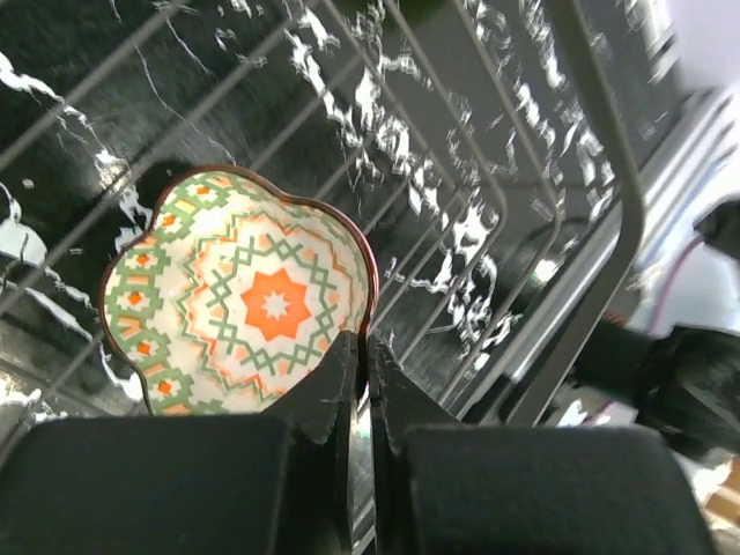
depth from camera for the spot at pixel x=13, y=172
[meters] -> 0.16
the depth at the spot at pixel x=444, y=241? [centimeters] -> 29
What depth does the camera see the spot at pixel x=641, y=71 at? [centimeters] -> 37
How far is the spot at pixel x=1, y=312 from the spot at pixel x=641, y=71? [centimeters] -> 45
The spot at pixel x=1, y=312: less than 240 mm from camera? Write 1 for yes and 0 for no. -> 1
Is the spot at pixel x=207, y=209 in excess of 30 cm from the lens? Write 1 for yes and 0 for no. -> 0
